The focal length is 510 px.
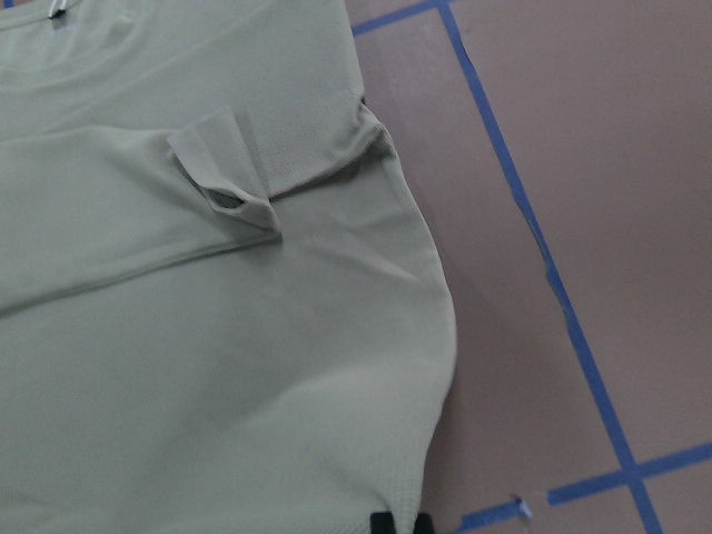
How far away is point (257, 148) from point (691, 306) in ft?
1.162

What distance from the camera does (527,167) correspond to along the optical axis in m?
0.403

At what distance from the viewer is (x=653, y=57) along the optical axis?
0.410m

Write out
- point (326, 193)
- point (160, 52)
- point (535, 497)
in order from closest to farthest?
point (535, 497) < point (326, 193) < point (160, 52)

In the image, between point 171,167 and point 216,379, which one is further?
point 171,167

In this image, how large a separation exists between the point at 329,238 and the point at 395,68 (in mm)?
159

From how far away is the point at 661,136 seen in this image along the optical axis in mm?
395

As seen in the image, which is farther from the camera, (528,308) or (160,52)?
(160,52)

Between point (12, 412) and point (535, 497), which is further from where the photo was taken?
point (12, 412)

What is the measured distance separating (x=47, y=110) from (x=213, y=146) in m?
0.169

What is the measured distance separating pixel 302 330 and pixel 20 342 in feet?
0.772

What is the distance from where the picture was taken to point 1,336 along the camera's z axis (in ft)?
1.391

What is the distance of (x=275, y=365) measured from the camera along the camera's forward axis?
39.3 cm

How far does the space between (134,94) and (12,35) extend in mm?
156

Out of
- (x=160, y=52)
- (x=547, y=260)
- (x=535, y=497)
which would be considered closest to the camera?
(x=535, y=497)

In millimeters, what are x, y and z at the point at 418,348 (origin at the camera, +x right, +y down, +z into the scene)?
(45, 61, 376)

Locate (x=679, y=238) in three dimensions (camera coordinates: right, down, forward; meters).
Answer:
(0.235, -0.020, 0.376)

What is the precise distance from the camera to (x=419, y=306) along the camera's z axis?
386mm

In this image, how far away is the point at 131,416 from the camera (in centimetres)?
39.7

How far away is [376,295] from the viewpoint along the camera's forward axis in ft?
1.290

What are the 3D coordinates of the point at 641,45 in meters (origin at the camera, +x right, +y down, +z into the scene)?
(0.229, -0.178, 0.414)

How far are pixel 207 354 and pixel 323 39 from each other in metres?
0.282

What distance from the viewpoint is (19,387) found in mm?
411
